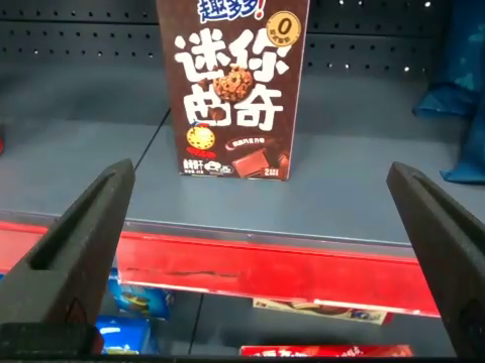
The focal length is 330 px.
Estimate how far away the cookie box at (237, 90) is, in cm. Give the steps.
Physical size ≈ 8.8 cm
Edges: (170, 90), (298, 90)
Apparent size = 298 - 170 = 128 px
Depth = focal length × physical size / apparent size = 330 × 8.8 / 128 = 22.7 cm
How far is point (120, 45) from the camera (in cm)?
45.3
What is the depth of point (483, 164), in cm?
26.9
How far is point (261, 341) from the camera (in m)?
0.690
